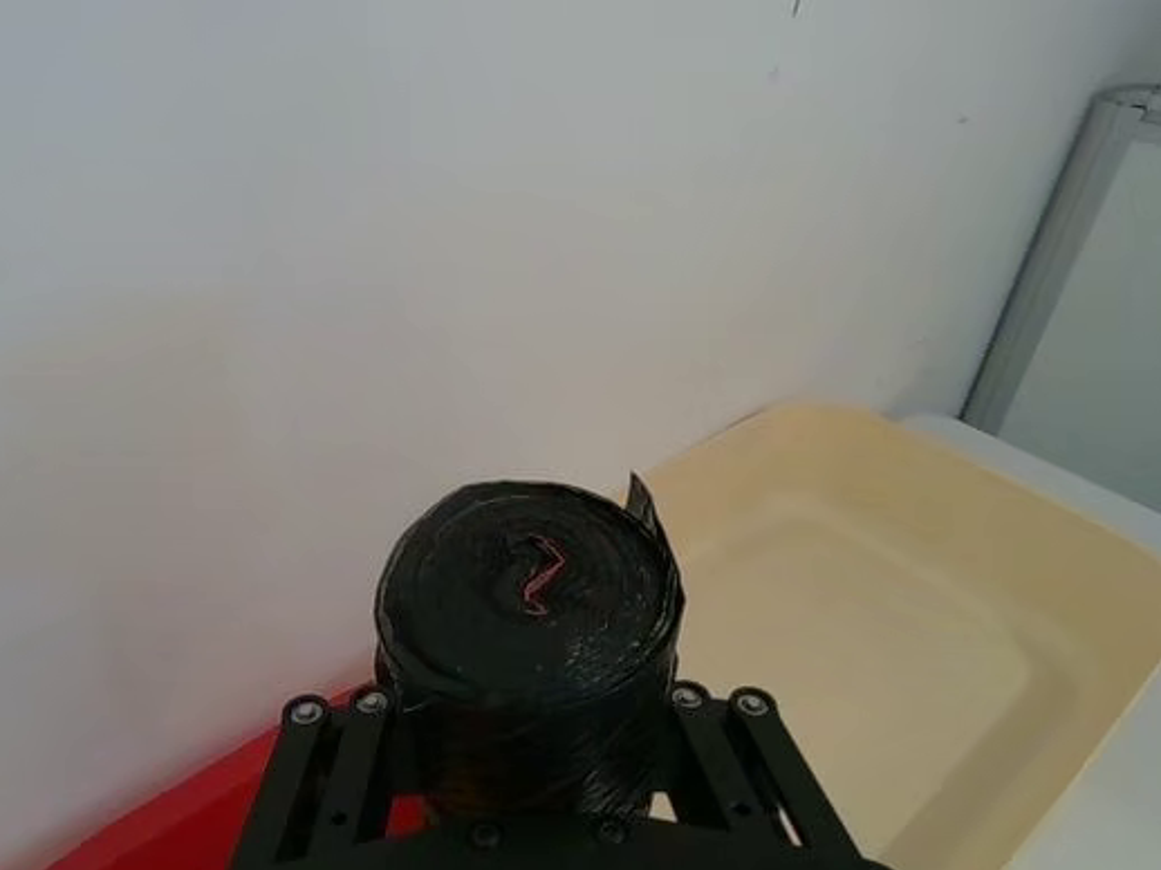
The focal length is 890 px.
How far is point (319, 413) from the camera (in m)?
0.321
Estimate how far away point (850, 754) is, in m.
0.451
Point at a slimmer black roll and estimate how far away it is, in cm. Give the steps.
Location: (527, 595)
Edge pixels: (380, 651), (676, 643)
Size in pixels = √((676 - 380)² + (651 - 643)²) = 296 px
Physical size ≈ 4.8 cm
Depth = focal length · physical size / size in pixels = 890 · 4.8 / 296 = 14.4 cm
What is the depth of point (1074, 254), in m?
0.726
